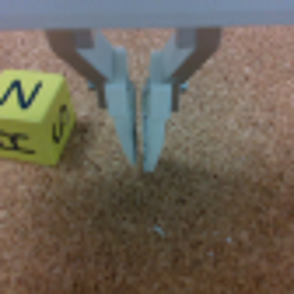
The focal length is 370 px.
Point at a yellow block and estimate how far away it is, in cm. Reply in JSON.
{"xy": [29, 113], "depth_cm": 17.4}
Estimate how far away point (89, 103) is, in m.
0.23
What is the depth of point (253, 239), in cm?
16.8
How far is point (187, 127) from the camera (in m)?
0.21
